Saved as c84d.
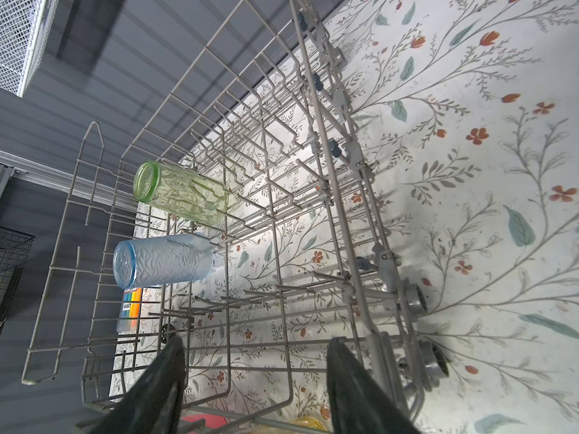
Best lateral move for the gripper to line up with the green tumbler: left.
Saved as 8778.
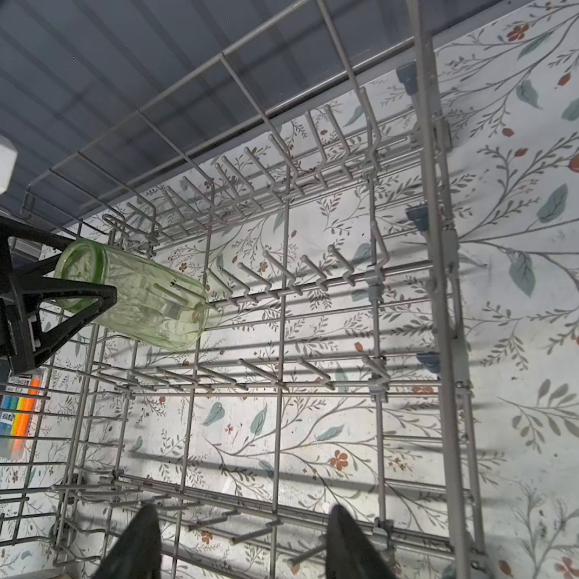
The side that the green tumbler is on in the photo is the left.
